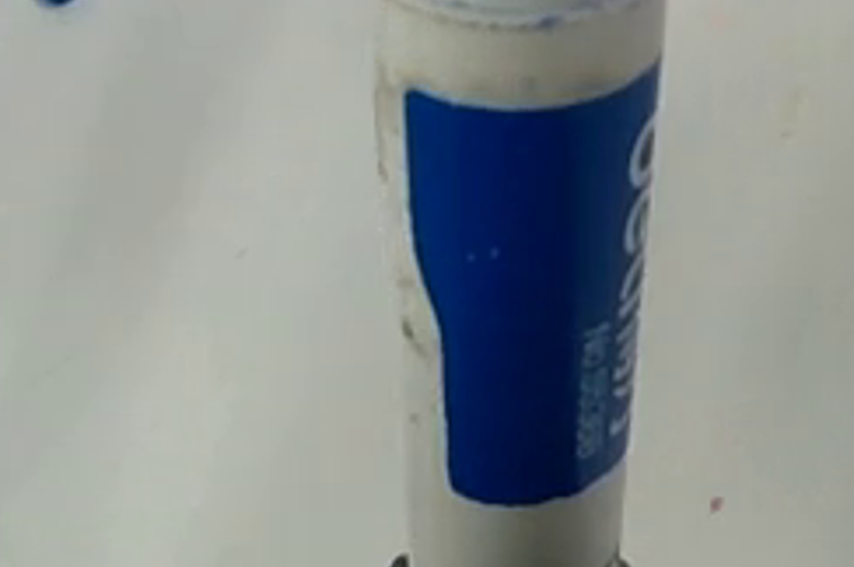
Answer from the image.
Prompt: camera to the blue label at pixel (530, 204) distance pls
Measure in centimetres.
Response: 6.8 cm.

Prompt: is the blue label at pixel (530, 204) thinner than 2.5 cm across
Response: Yes.

